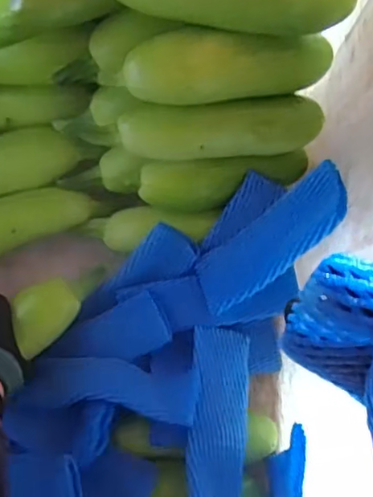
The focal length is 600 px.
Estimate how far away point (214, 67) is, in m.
0.487
